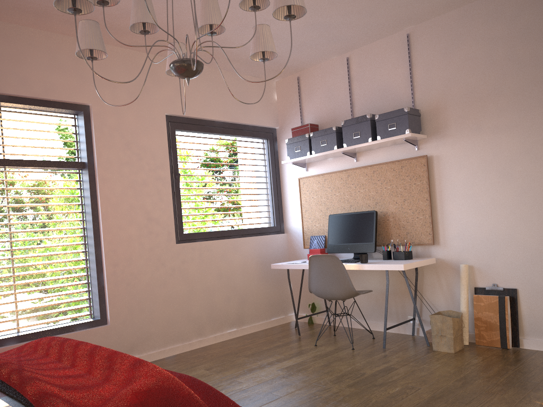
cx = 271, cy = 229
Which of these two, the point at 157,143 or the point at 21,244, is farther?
the point at 157,143

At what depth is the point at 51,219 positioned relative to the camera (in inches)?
157

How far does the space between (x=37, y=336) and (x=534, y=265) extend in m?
4.00

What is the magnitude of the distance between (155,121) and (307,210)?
6.37 feet

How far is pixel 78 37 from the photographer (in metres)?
2.44

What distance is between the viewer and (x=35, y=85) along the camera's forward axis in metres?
3.79

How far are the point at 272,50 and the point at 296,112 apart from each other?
2861 mm

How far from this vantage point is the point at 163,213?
4.53 metres

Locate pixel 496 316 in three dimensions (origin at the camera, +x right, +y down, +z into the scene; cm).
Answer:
(187, 72, 390)

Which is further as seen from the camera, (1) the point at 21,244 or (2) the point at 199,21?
(1) the point at 21,244

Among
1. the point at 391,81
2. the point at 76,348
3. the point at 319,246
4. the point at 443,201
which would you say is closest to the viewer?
the point at 76,348

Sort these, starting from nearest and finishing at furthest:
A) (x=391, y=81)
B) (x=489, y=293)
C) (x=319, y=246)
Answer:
(x=489, y=293) → (x=391, y=81) → (x=319, y=246)

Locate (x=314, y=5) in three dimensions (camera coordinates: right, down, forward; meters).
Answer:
(0.35, -1.81, 3.80)

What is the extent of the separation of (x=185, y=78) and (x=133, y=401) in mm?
1519

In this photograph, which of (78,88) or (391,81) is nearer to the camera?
(78,88)

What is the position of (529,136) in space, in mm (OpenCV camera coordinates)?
(2044, -736, 3721)

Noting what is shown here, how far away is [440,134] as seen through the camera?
425 cm

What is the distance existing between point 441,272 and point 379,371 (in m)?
1.27

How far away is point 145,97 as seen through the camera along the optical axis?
4.46m

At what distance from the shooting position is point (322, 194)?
5.22 m

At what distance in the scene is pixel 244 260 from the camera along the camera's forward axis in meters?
5.21

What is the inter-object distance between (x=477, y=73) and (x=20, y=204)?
13.0ft

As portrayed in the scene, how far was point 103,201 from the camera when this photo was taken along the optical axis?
413 cm
